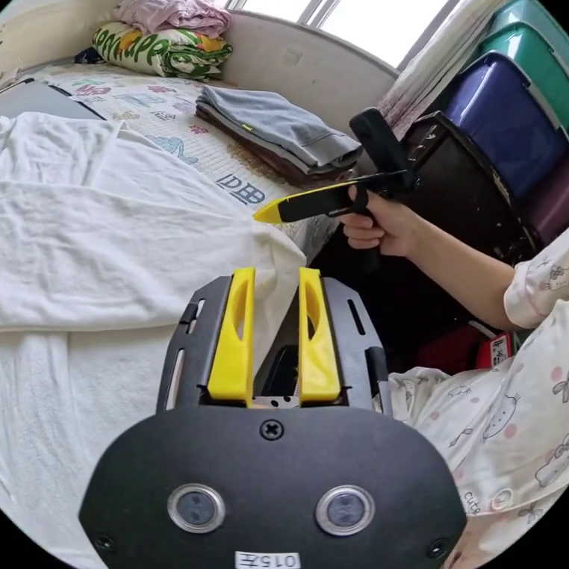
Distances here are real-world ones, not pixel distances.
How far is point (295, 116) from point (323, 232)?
14.55 inches

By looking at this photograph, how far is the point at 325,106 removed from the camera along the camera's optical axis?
1.006m

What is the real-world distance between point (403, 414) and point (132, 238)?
417mm

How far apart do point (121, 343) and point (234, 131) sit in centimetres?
55.7

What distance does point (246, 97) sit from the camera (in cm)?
48.2

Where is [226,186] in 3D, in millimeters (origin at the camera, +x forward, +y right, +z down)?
(360, -109, -184)

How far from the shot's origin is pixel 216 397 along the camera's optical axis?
2.47 inches

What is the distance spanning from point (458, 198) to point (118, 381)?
88.3 centimetres

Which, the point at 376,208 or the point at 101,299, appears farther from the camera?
the point at 376,208

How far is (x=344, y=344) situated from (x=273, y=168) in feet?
1.698

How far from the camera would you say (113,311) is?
15.7 centimetres

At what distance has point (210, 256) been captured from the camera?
24.1cm

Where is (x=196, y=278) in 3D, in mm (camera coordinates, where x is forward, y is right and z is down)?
(218, -97, -5)

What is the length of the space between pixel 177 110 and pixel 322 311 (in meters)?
0.747

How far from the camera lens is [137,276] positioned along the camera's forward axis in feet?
0.605

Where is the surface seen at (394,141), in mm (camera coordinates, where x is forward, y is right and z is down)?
(184, 127, -158)

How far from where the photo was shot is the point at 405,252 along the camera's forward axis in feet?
0.835

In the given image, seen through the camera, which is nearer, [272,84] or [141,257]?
[141,257]

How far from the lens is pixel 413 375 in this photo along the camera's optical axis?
1.027ft

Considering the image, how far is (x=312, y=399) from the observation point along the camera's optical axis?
6.4cm

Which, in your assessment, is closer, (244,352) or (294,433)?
(294,433)

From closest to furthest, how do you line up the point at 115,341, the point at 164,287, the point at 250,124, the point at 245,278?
the point at 245,278 → the point at 115,341 → the point at 164,287 → the point at 250,124

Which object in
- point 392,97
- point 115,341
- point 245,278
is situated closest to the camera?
point 245,278
